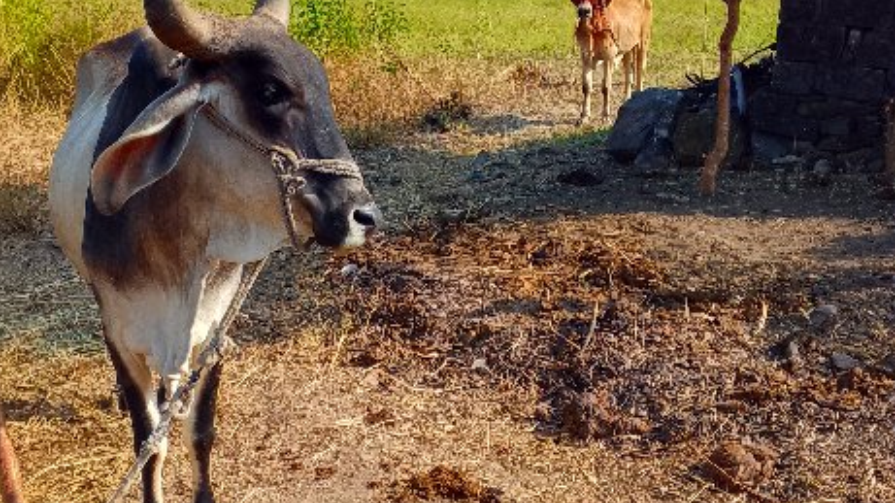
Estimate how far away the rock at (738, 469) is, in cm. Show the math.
Endpoints: (701, 466), (775, 466)
Real span ≈ 27.0 cm
Apparent span = 775 - 701 = 74 px
Focal length ≈ 1090 px
Distance from the camera = focal length · real span / apparent span = 1090 · 27.0 / 74 = 397.7 cm
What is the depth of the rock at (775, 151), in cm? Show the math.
Endpoints: (751, 145), (799, 159)
Real span ≈ 36.8 cm
Apparent span = √((799 - 751)² + (159 - 145)²) = 50 px
Distance from the camera = focal length · real span / apparent span = 1090 · 36.8 / 50 = 802.2 cm
